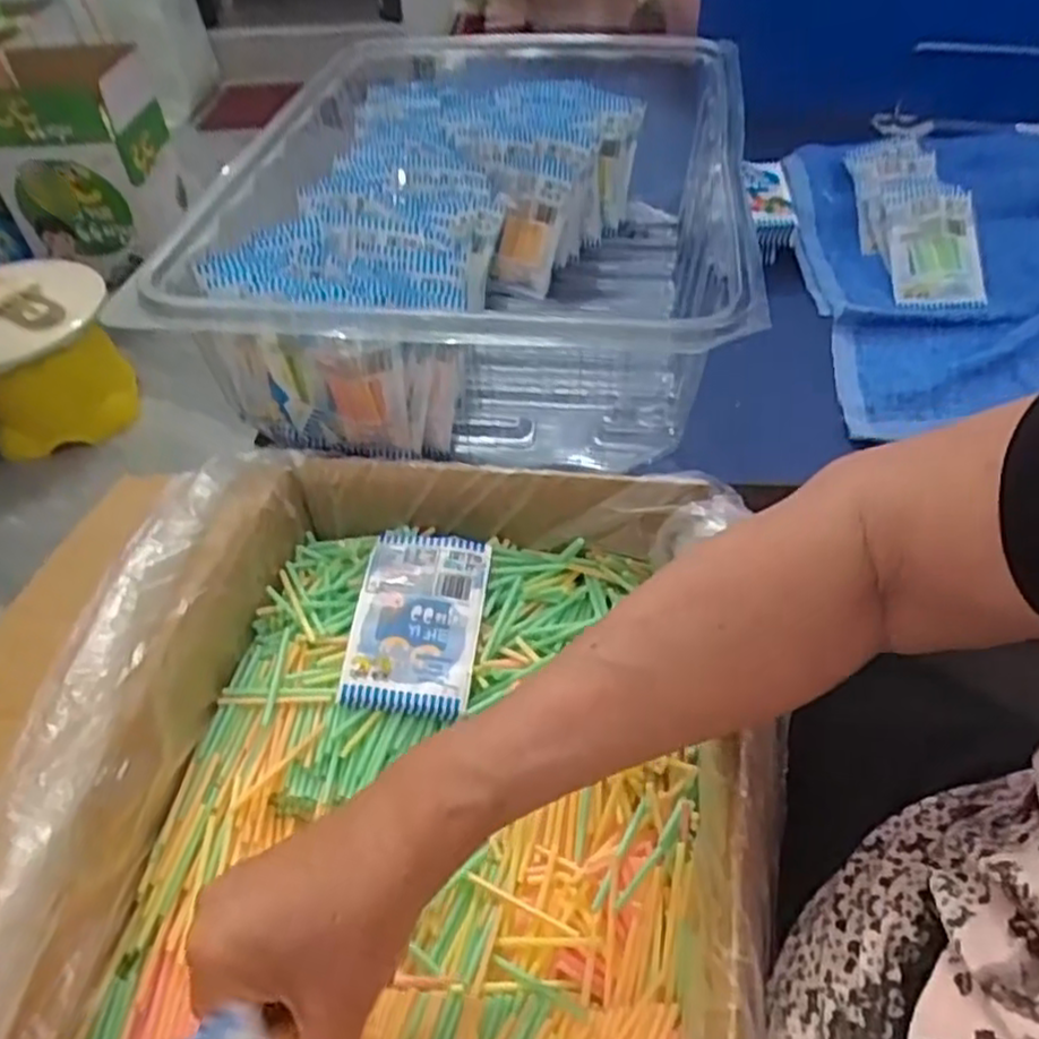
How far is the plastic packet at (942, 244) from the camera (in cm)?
62.8
